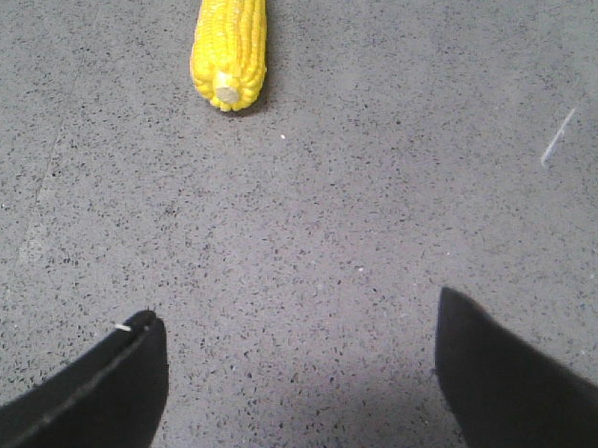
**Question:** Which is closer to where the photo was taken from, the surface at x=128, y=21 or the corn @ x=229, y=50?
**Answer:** The corn @ x=229, y=50, I think.

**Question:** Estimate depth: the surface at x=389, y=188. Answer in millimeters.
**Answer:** I'd estimate 305mm.

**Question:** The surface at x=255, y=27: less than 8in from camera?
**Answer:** no

